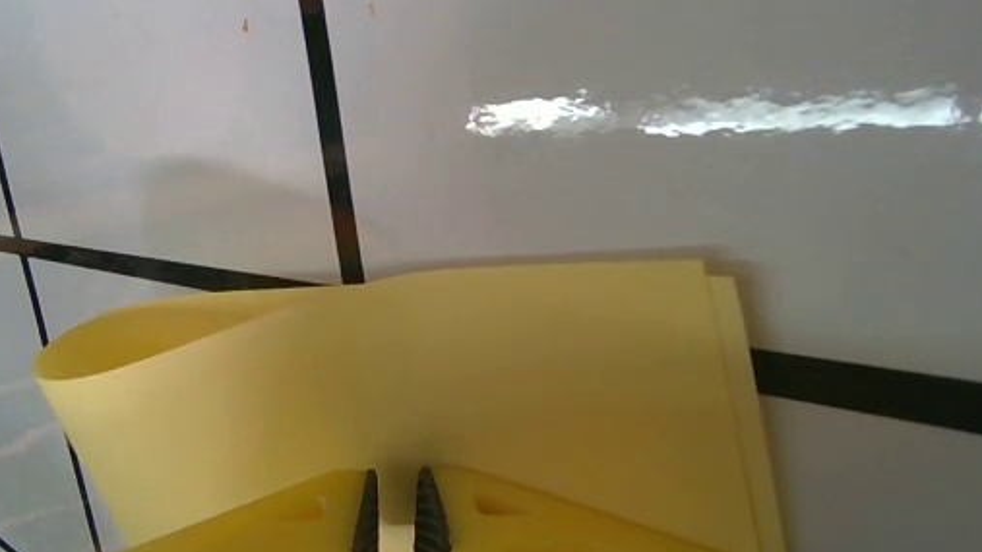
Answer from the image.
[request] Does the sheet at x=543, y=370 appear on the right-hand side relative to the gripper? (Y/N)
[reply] Y
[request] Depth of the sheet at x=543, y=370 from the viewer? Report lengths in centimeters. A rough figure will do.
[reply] roughly 8 centimeters
